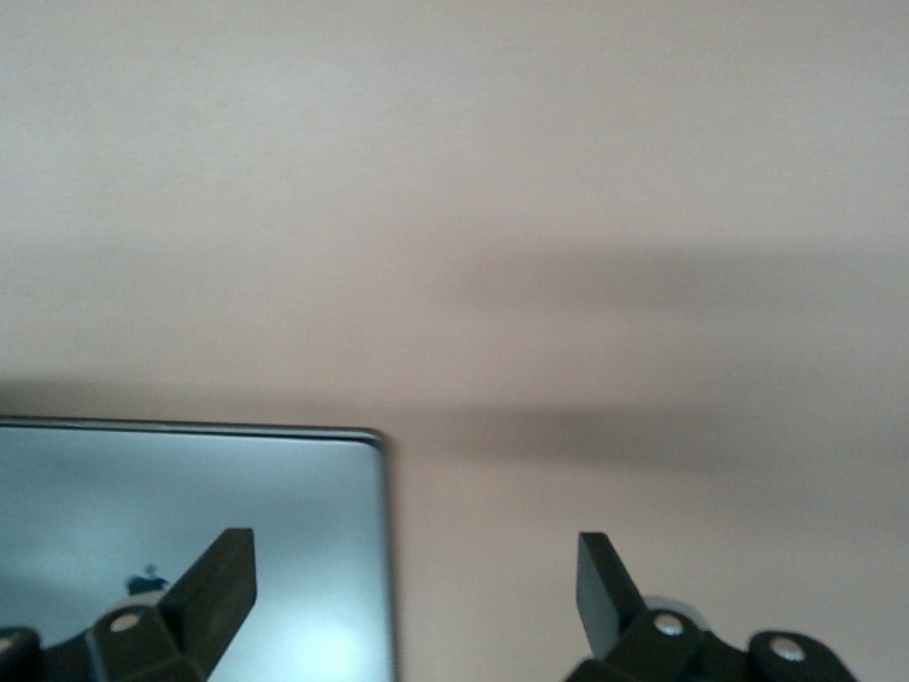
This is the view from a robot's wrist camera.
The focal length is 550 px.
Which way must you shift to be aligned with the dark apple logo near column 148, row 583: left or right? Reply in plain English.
Compared with the jaws, the dark apple logo near column 148, row 583 is off to the left.
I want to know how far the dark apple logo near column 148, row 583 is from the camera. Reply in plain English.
By my estimate, the dark apple logo near column 148, row 583 is 34.0 centimeters from the camera.
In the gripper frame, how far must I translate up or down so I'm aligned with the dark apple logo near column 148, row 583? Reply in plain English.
Viewed through the wrist-mounted camera, the dark apple logo near column 148, row 583 is displaced vertically from the gripper's boresight by 11.0 centimeters down.
